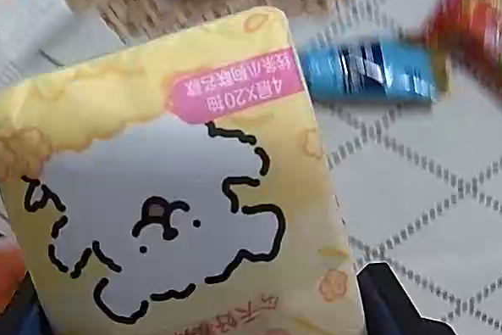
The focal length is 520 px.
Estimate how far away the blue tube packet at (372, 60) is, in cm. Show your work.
True size ≈ 3.6 cm
Endpoints: (372, 102), (373, 36)
Size in the image = √((373 - 372)² + (102 - 36)²) = 66 px
Distance = focal length · true size / size in the image = 520 · 3.6 / 66 = 28.4 cm
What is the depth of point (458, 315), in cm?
25.7
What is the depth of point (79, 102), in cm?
9.0
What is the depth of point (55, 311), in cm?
9.2
